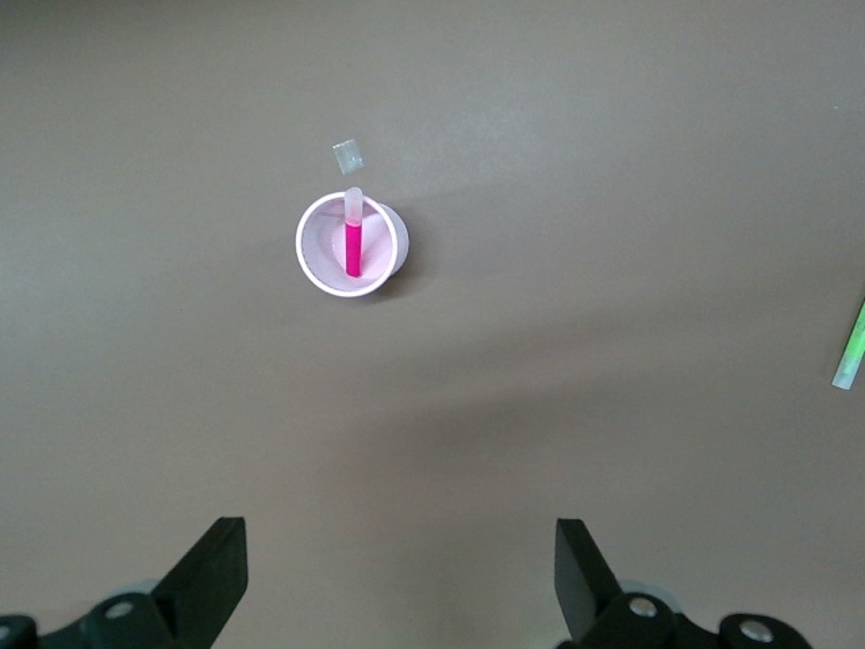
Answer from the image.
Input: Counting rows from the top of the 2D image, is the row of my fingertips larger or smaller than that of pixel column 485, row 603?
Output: smaller
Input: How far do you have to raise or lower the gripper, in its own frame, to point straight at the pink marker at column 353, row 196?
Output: up 15.0 centimetres
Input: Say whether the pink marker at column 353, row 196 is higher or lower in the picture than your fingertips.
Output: higher
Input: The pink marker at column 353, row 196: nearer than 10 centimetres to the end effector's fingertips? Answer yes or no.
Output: no
